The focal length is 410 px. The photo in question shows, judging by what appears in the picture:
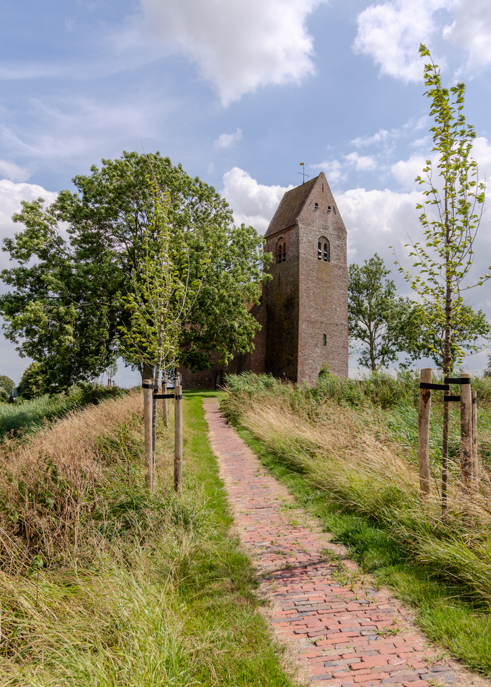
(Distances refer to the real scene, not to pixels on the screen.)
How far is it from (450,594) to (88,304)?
19422 millimetres

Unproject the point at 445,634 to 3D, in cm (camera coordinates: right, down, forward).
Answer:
(150, 219, 304)

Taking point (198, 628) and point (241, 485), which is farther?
point (241, 485)

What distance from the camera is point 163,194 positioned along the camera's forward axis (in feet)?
21.6

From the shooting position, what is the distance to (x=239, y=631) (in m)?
3.09

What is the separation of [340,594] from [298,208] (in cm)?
3083

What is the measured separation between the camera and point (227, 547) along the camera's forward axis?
461 centimetres

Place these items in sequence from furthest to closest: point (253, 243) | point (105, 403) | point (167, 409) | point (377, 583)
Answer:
point (253, 243) → point (105, 403) → point (167, 409) → point (377, 583)

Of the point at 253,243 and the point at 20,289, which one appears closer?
the point at 20,289

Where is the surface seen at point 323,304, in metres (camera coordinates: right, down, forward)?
(5.90, -2.93, 30.78)

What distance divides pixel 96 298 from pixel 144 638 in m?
19.1

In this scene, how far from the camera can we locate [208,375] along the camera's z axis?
3495cm

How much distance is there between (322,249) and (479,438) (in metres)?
26.9

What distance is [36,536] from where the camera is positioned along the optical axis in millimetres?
4324

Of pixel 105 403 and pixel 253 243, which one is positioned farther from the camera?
pixel 253 243

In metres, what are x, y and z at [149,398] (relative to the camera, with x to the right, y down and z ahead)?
(-1.26, 0.72, 5.37)

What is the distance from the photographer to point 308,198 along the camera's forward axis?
31300mm

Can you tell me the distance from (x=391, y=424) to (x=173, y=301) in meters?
5.72

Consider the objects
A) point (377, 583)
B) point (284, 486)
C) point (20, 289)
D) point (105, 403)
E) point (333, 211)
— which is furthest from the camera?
point (333, 211)

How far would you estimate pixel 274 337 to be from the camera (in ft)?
106

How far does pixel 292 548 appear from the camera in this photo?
15.1 feet

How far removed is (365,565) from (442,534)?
0.90 meters

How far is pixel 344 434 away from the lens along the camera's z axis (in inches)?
304
